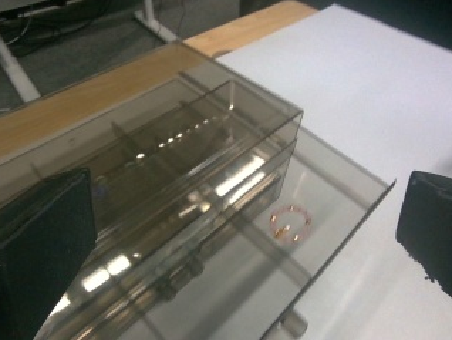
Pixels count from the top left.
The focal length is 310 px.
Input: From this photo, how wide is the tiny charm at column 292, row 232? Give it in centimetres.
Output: 3.5 centimetres
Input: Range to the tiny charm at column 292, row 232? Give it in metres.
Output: 0.265 metres
